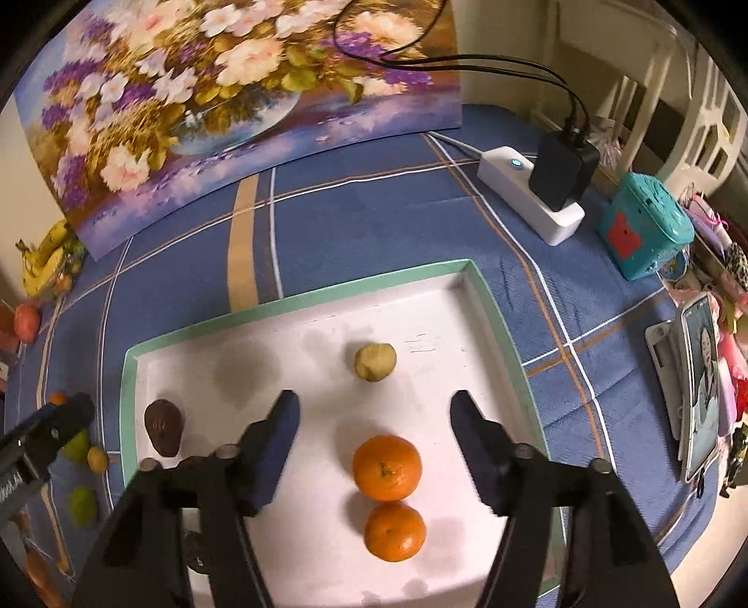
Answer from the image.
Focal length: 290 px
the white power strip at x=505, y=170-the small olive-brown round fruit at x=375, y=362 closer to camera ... The small olive-brown round fruit
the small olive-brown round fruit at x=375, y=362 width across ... 27 mm
